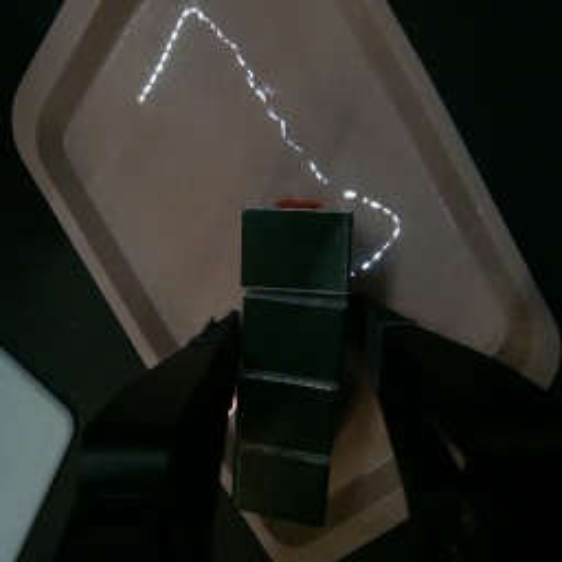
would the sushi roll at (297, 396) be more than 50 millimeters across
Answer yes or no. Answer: No.
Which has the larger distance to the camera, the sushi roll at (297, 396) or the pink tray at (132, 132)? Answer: The pink tray, by depth.
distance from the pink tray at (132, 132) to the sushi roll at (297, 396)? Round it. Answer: Approximately 12 centimeters.
